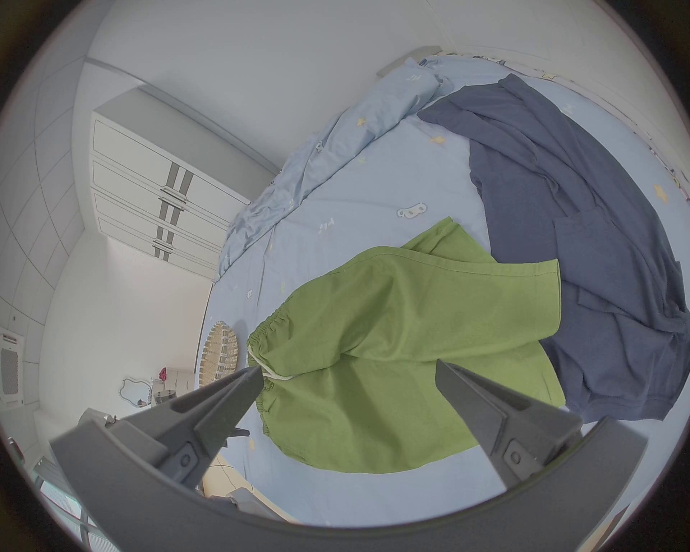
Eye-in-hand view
camera to pixel (245, 150) longer than camera to pixel (389, 147)? yep
Tell me the distance from the camera to pixel (463, 294). Depth: 0.186 metres.
camera to pixel (199, 219) distance pls The depth is 1.296 metres.
how far apart pixel (463, 294) and pixel (285, 331) Straight line: 0.297 metres.
From where this photo was taken, how far away is pixel (265, 147)? Around 1.328 metres.
Let me know the depth of pixel (285, 331). Roughly 0.334 metres from the viewpoint.
what depth is pixel (489, 133) at It's about 0.225 metres away.
Judging from the image, how far is pixel (199, 219) from pixel (265, 147)? About 0.825 metres apart.
